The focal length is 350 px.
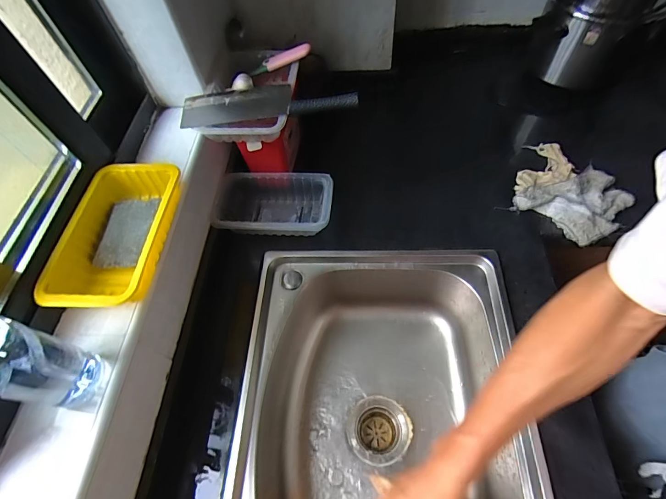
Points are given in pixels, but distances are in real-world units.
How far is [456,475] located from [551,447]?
0.235 m

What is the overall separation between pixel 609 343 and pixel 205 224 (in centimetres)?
57.4

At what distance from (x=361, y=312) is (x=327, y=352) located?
0.108m

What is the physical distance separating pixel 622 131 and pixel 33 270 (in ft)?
3.654

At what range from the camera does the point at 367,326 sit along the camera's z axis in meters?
0.735

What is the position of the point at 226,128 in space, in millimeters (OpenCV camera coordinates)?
(-168, -191, 551)

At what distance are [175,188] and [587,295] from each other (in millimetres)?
506

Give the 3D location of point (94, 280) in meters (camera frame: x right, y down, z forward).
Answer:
(-0.316, 0.041, 0.463)

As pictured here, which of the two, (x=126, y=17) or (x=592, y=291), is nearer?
(x=592, y=291)

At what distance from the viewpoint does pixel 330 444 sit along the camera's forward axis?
639 mm

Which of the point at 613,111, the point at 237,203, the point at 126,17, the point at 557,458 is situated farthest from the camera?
the point at 613,111

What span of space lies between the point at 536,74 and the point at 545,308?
67.8cm

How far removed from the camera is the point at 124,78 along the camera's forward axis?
58.9cm

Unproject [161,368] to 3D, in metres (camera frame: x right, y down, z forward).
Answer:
(-0.242, 0.168, 0.496)

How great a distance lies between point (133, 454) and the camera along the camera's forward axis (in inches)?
16.84

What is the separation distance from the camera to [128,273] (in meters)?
0.470

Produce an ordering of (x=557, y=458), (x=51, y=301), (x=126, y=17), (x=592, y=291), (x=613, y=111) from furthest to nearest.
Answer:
(x=613, y=111) > (x=126, y=17) > (x=557, y=458) > (x=51, y=301) > (x=592, y=291)

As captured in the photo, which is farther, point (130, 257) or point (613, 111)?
point (613, 111)

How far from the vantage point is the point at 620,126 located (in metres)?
0.784

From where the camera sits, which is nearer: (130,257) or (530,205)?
(130,257)

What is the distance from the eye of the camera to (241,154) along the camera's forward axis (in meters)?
0.652

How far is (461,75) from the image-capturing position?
2.749 feet

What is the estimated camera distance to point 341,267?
635 mm
